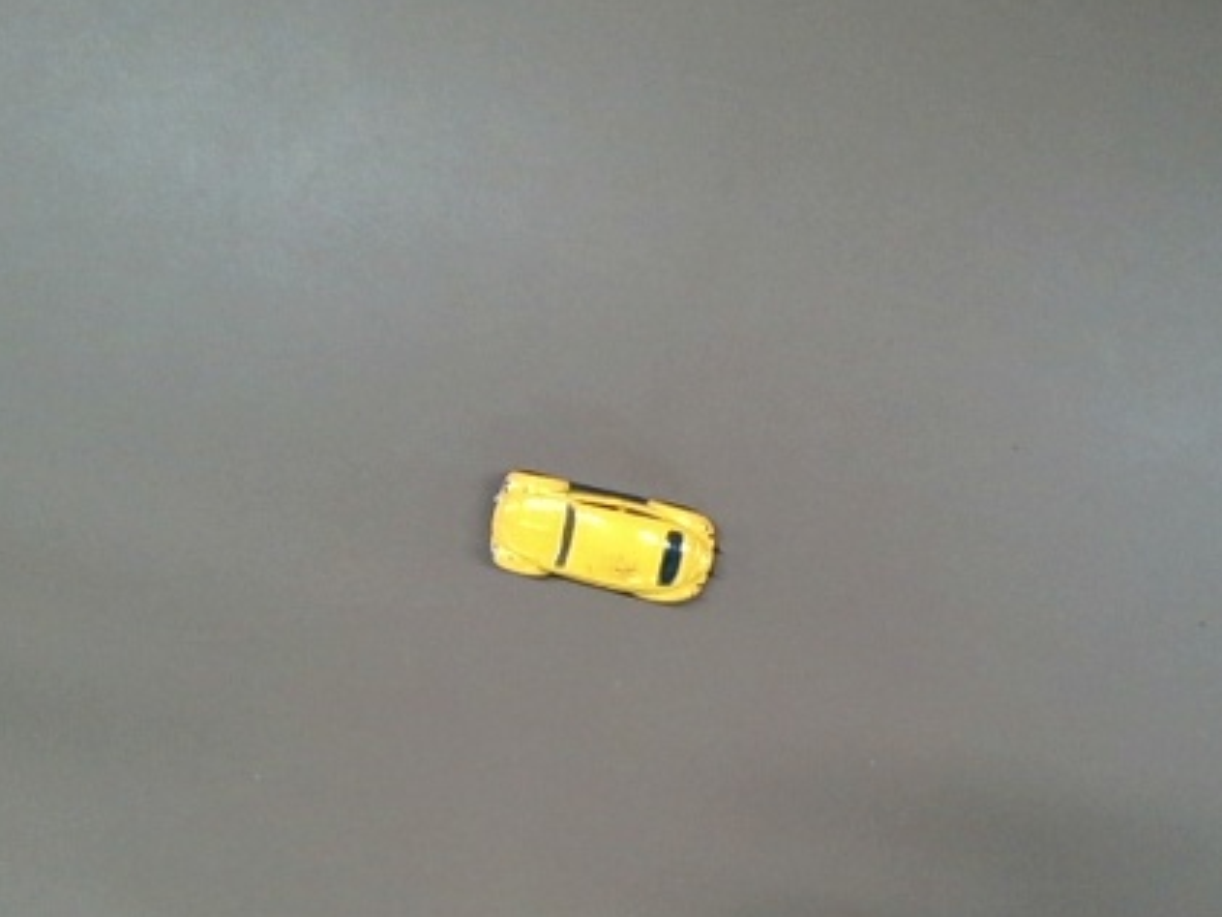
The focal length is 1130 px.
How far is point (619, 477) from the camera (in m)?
0.547
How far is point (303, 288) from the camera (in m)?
0.535
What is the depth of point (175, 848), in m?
0.588
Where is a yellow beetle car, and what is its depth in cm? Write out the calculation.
Pixel: (616, 541)
Opposite edges: (495, 516), (713, 562)
Size in pixels = √((713 - 495)² + (562 - 516)²) = 223 px
True size ≈ 10.5 cm
Distance = focal length · true size / size in pixels = 1130 · 10.5 / 223 = 53.2 cm
